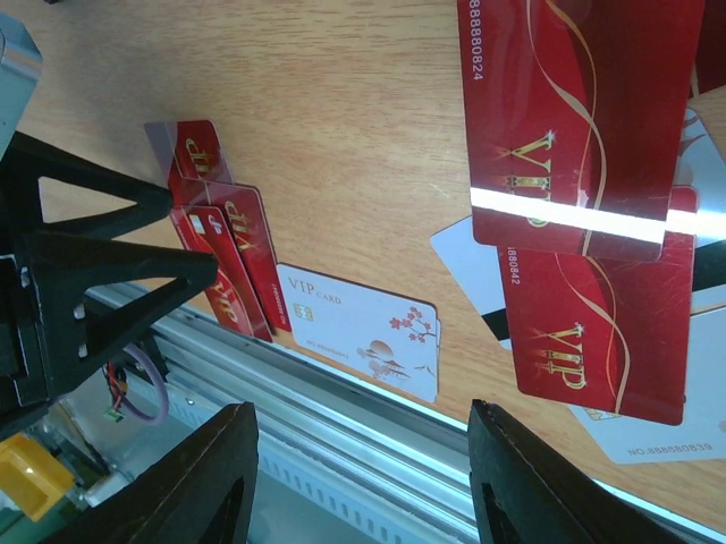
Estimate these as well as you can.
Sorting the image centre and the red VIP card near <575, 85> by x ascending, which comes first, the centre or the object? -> The centre
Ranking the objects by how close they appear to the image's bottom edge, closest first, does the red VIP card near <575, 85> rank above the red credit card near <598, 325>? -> No
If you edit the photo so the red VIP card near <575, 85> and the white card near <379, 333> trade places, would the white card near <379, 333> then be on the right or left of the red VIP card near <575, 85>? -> Right
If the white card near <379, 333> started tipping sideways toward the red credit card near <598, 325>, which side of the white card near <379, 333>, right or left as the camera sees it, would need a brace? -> Right
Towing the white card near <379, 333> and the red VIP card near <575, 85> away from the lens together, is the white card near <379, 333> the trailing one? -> No
